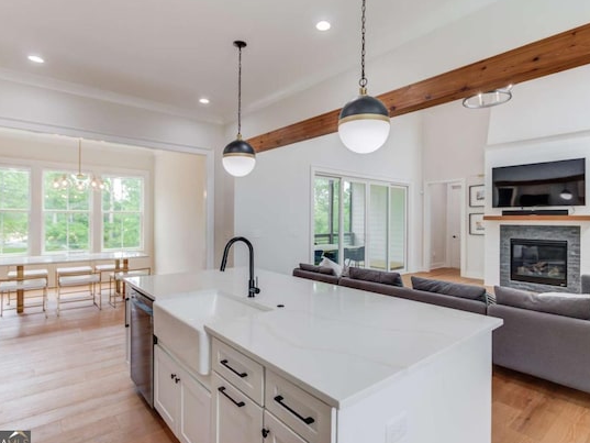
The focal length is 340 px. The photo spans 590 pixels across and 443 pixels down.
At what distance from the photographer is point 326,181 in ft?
21.4

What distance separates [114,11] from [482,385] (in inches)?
135

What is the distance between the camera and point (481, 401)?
159 centimetres

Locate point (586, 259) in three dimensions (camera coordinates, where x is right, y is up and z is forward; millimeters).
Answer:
(4704, -620, 5273)

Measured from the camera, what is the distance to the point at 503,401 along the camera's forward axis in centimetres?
254

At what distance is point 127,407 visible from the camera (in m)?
2.59

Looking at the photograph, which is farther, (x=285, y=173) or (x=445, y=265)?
(x=445, y=265)

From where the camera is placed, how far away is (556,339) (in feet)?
8.22

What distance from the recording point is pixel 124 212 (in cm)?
791

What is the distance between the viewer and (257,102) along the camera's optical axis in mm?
4666

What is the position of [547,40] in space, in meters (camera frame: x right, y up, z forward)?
(1.60, 1.15, 2.07)

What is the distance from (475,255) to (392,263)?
183cm

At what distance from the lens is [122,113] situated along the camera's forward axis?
4.52 metres

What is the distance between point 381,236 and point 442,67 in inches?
212

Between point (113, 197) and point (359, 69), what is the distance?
650 cm

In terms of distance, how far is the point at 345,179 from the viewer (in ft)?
22.4

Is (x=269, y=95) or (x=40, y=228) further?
(x=40, y=228)

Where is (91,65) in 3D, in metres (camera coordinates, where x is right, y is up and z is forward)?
(-2.08, 1.60, 3.60)

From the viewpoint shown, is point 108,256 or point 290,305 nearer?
point 290,305

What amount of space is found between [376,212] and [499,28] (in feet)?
17.9

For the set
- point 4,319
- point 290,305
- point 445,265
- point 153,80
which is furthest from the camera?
point 445,265

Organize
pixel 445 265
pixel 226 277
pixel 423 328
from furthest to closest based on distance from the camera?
pixel 445 265, pixel 226 277, pixel 423 328

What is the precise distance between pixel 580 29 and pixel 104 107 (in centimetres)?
476
